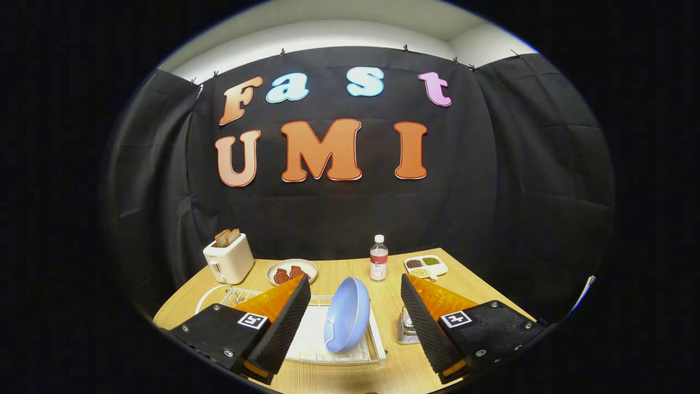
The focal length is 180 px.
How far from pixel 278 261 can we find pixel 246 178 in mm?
457

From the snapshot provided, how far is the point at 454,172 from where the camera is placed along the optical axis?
29.60 inches

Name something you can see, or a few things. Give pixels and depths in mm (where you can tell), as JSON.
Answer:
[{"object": "white dish rack", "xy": [311, 342]}, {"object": "pale blue plate", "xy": [346, 314]}, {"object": "desk", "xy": [394, 306], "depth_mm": 407}]

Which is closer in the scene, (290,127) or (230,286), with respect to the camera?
(230,286)

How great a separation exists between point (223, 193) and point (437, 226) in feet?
3.53

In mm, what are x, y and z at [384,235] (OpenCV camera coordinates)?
(137, 162, 794)

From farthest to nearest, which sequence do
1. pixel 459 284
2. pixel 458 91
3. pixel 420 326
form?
pixel 458 91
pixel 459 284
pixel 420 326

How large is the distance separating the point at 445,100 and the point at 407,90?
214 millimetres

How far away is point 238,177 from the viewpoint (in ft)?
2.32

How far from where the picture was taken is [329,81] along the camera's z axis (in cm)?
63.4

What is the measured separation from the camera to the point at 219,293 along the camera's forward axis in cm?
40.7

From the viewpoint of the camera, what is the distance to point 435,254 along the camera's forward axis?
70.3 centimetres

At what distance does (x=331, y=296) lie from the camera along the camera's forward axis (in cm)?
38.8

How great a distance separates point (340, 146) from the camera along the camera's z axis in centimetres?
70.7

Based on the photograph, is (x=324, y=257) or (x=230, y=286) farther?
(x=324, y=257)

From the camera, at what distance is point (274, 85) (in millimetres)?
617

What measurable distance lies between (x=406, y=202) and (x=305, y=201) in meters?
0.44

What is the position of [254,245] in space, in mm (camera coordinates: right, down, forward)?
(-506, 237, 784)
